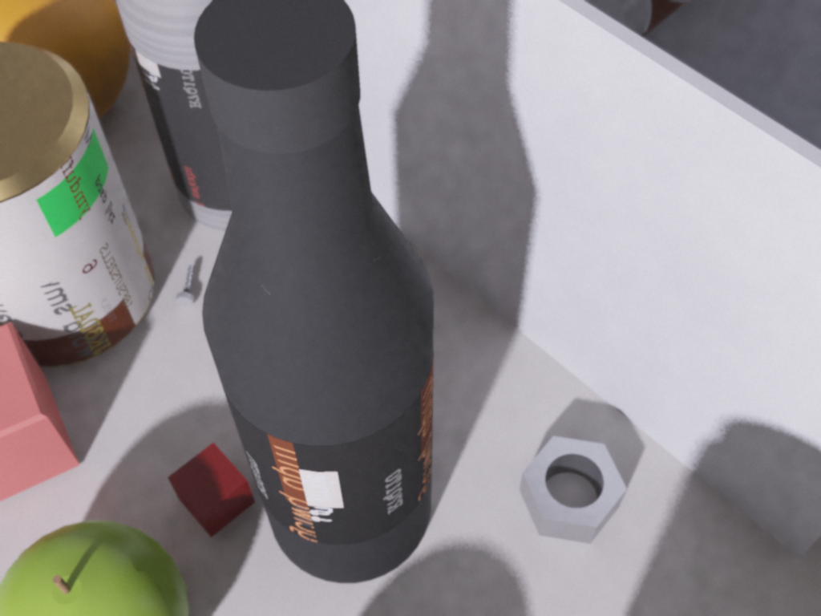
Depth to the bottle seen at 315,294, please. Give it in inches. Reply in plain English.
In this image, the depth of the bottle seen at 315,294 is roughly 9.4 inches.
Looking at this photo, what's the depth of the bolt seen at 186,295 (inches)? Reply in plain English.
The bolt seen at 186,295 is at a depth of 17.0 inches.
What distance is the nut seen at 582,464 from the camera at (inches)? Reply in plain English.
The nut seen at 582,464 appears at a camera distance of 15.3 inches.
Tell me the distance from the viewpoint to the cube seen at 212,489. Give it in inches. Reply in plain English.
Seen from the camera, the cube seen at 212,489 lies at a depth of 14.7 inches.
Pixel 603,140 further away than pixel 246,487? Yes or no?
no
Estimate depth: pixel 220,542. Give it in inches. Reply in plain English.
The camera depth at pixel 220,542 is 15.1 inches.
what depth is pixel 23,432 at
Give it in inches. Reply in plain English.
Pixel 23,432 appears at a camera distance of 14.4 inches.
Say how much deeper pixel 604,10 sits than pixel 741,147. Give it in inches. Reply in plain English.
Along the optical axis, pixel 604,10 lies beyond pixel 741,147 by 7.7 inches.
